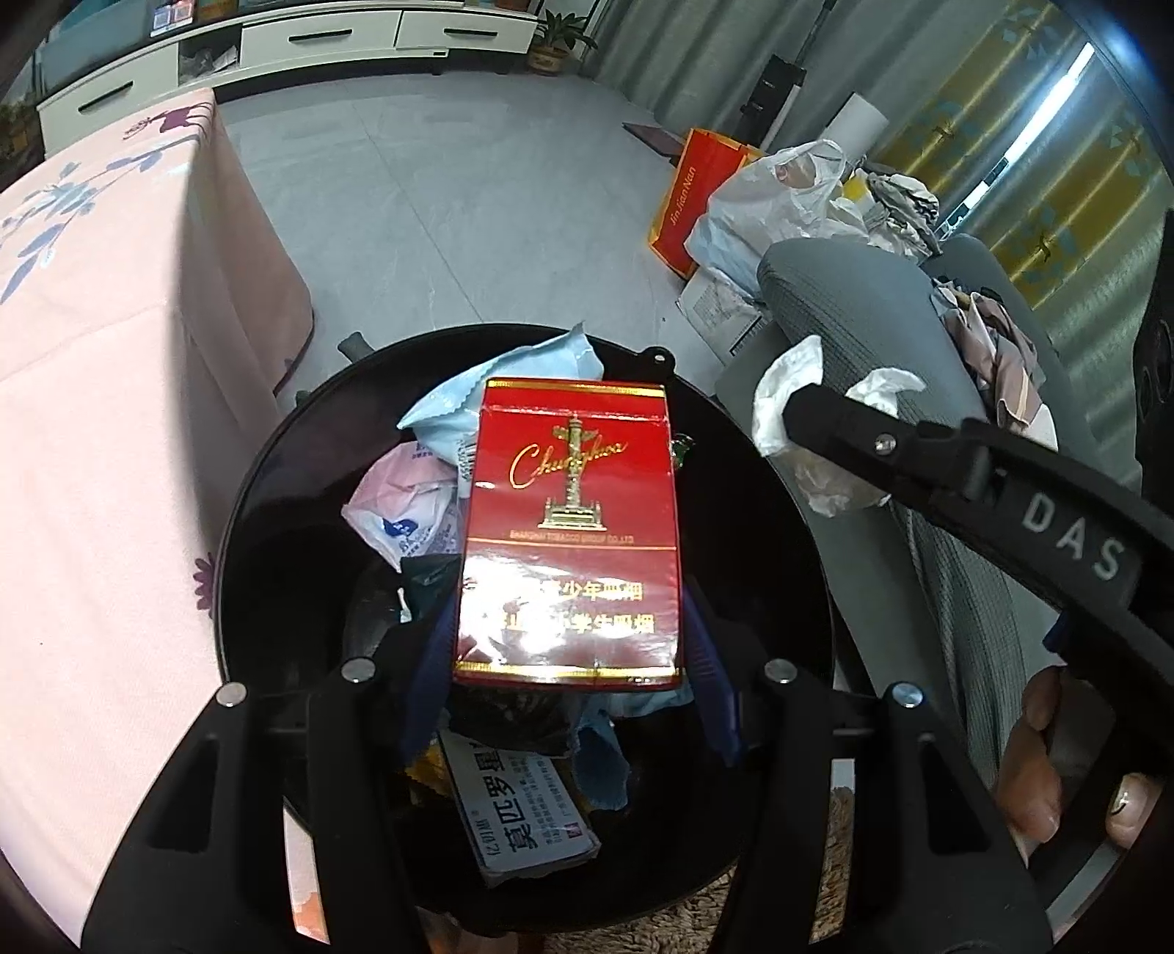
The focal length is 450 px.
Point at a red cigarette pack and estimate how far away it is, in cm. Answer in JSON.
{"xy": [569, 536], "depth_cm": 11.1}
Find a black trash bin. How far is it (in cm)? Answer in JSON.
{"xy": [243, 514], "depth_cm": 10.3}
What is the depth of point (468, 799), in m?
0.106
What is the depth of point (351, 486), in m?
0.176
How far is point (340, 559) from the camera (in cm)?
17.4
